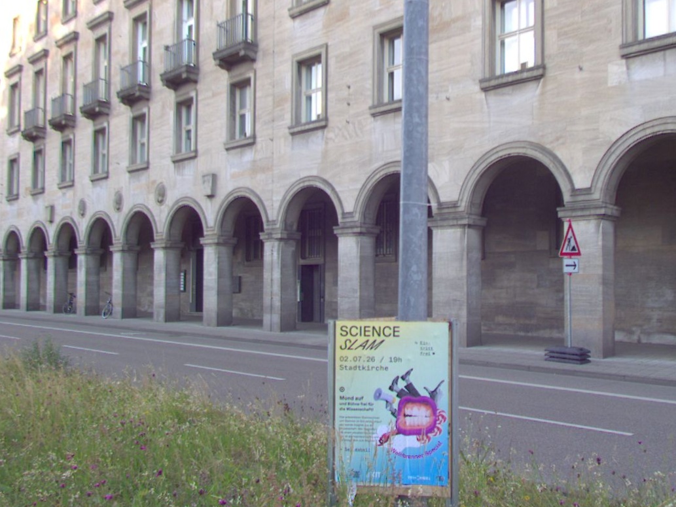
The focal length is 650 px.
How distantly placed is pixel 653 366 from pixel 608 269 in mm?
2315

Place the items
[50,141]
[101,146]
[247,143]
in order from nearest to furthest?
[247,143] → [101,146] → [50,141]

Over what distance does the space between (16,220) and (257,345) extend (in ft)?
82.7

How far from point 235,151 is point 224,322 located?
613 cm

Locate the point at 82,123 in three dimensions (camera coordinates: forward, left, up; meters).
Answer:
(32.98, 12.49, 6.18)

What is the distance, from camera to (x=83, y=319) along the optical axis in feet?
103

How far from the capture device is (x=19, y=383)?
8534 millimetres

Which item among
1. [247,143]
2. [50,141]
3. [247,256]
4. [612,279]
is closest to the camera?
[612,279]

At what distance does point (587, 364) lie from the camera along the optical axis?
13.2 m

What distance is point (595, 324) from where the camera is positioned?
14.1 m

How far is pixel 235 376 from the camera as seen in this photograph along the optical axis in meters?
11.8

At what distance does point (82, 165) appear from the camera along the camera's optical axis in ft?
107

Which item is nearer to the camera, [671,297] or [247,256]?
[671,297]

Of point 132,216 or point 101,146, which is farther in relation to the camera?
point 101,146

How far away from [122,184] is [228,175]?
7919 millimetres

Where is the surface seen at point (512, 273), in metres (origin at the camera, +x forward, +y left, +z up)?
(19.47, -5.30, -0.61)

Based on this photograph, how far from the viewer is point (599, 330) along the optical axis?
14.0m

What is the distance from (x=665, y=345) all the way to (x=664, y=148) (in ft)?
16.2

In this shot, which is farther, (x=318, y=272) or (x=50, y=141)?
(x=50, y=141)

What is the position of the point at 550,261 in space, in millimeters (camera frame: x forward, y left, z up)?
(18584, -6163, -220)

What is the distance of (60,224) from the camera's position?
113 feet

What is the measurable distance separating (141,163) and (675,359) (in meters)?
23.4

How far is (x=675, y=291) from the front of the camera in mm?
16143
